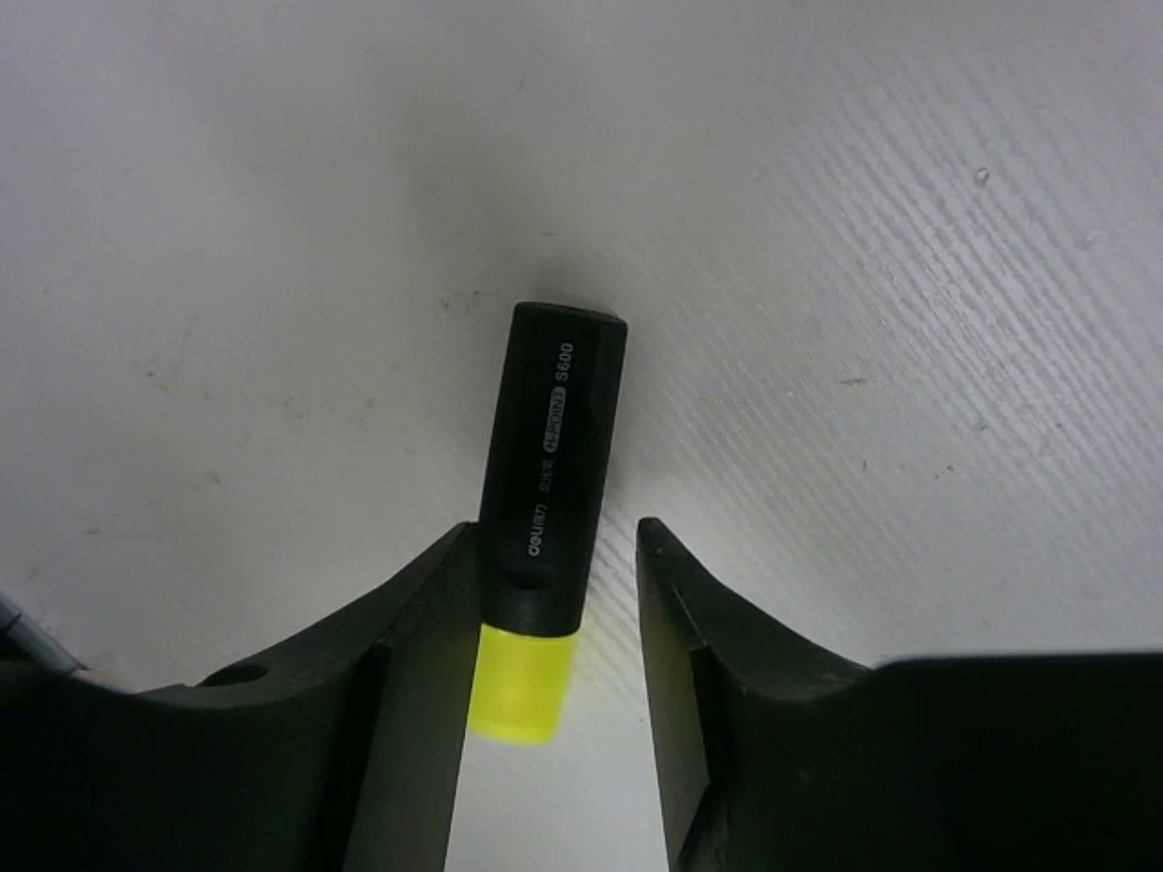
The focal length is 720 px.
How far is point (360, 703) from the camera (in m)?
0.069
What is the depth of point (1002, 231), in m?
0.136
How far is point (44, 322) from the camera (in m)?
0.167
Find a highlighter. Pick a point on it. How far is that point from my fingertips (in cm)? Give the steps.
Where the fingertips would meet: at (559, 534), depth ≈ 14.9 cm
Highlighter: at (564, 355), depth ≈ 13.9 cm
Forward = object depth - fingertip depth = 13.9 - 14.9 = -1.0 cm
Right of the fingertips ≈ 0.1 cm
Down from the fingertips ≈ -3.6 cm
Straight-line distance = √(forward² + right² + down²) = √((-1.0)² + 0.1² + (-3.6)²) = 3.7 cm
